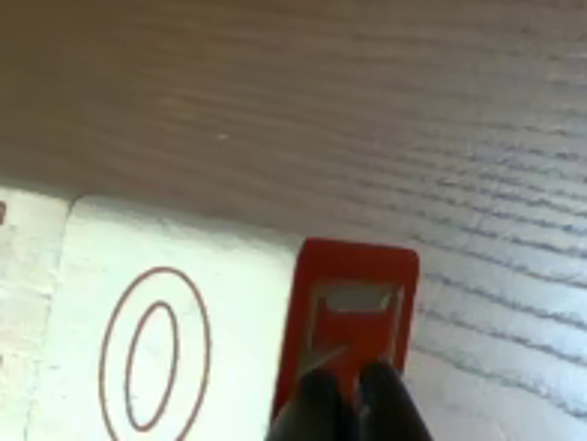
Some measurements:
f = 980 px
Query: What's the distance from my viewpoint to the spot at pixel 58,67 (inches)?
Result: 11.2
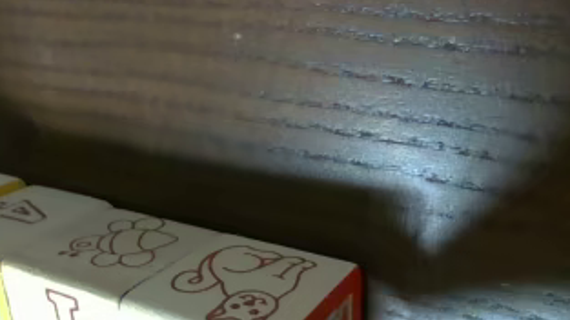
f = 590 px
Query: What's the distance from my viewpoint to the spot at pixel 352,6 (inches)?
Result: 3.8
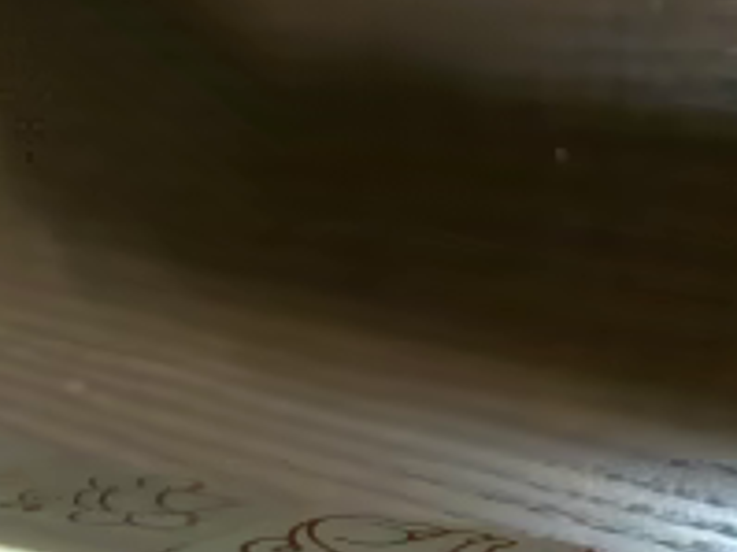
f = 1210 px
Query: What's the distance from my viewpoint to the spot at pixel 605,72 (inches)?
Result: 5.3
